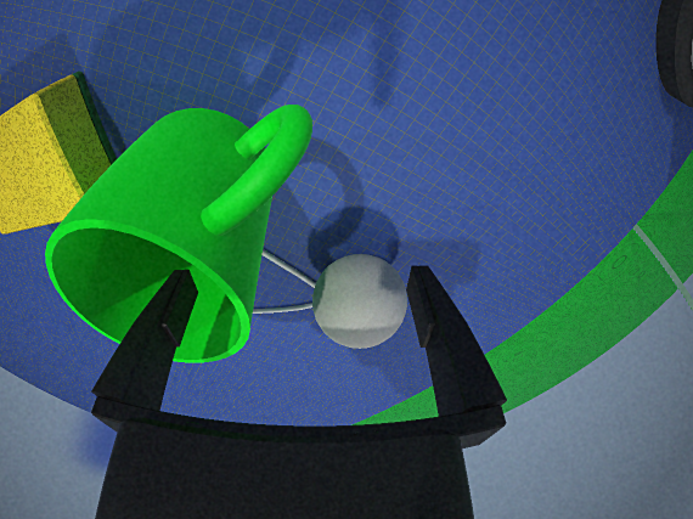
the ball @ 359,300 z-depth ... 6.1 in
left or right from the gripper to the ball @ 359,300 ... right
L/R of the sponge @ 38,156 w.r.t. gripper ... left
